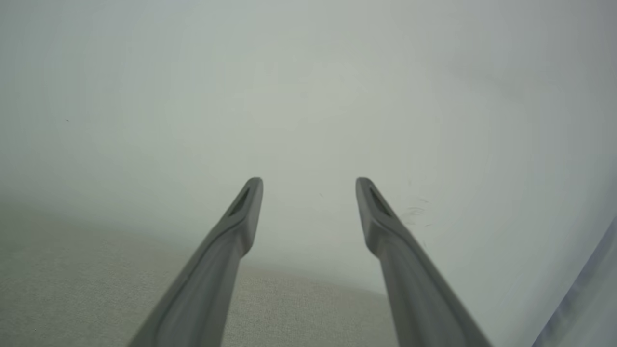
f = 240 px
The distance from the camera to the pale wall at (309, 97) comes out to 50.6 cm.
A string stretched from the pale wall at (309, 97) to point (548, 156) would measure 55.3 cm.
Out of point (324, 31) and point (67, 141), closest to the camera is point (324, 31).
